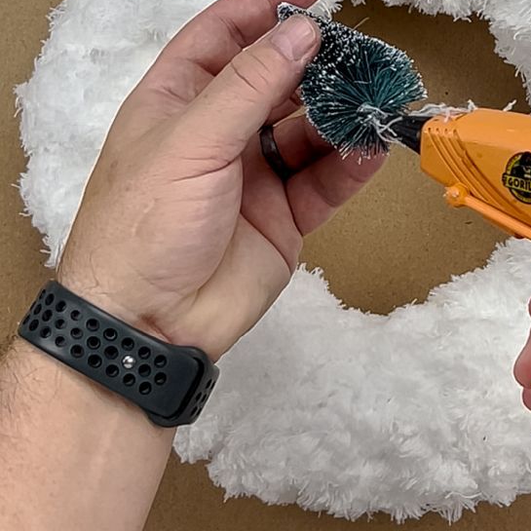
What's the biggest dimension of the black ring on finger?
About 2.3 cm.
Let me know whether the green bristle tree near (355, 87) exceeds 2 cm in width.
Yep.
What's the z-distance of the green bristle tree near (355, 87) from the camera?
About 45.3 cm.
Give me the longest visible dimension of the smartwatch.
About 6.7 cm.
